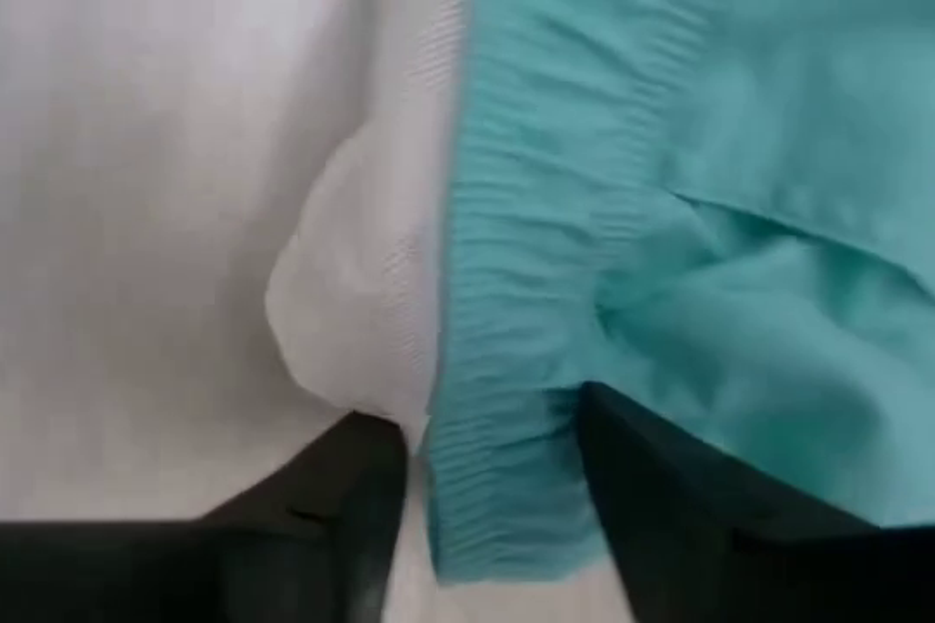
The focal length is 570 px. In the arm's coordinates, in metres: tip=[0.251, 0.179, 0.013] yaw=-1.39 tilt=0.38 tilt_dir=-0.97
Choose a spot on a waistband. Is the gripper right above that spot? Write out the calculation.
Waistband: at (499, 398)
Going straight down, the gripper lands at: (492, 410)
Gap right in the image: about -0.003 m
Gap up in the image: about 0.006 m
Image right, in the arm's axes = (cos(yaw), sin(yaw)) = (cos(-1.39), sin(-1.39)) = (0.180, -0.984)
Image up, in the arm's axes = (-sin(yaw), cos(yaw)) = (0.984, 0.180)
Move = gap right * image right + gap up * image up = -0.003 * (0.180, -0.984) + 0.006 * (0.984, 0.180) = (0.005, 0.004) m
Target = tip + move = (0.251, 0.179) + (0.005, 0.004) = (0.256, 0.183) m
Length of the move = sqrt(0.005^2 + 0.004^2) = 0.006 m
Lined up (within 0.02 m)? 0.006 < 0.02, so yes
